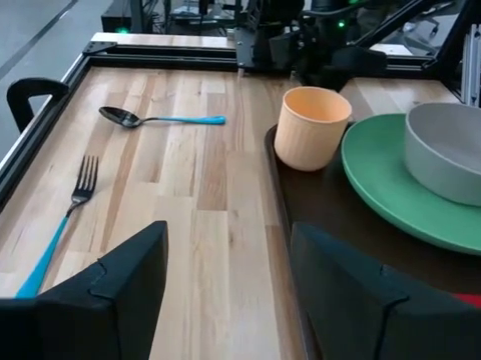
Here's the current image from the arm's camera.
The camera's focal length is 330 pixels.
Q: Is a leftward sweep from the image centre the one that risks meeting the fork at (86, 181)?
A: Yes
Q: Swinging the camera to the left, is the spoon at (115, 114) lost from view later or earlier than the middle of the current shot?
A: Later
